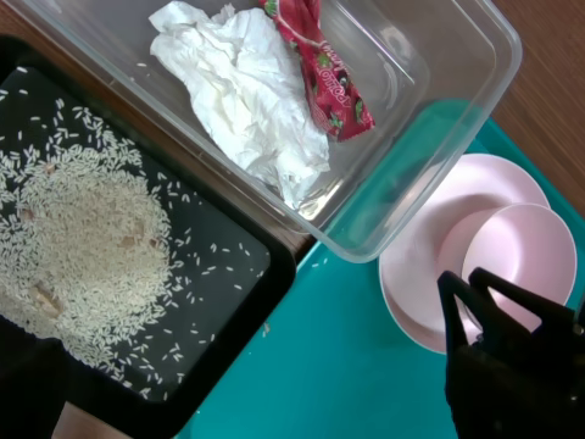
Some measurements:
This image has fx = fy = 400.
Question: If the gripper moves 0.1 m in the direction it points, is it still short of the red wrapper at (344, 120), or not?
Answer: yes

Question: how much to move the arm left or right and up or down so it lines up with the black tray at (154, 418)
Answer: 0.089 m left, then 0.223 m down

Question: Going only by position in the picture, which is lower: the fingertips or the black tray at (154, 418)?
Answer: the black tray at (154, 418)

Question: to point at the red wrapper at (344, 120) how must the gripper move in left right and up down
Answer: 0.061 m right, then 0.011 m up

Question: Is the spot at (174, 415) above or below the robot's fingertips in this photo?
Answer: below

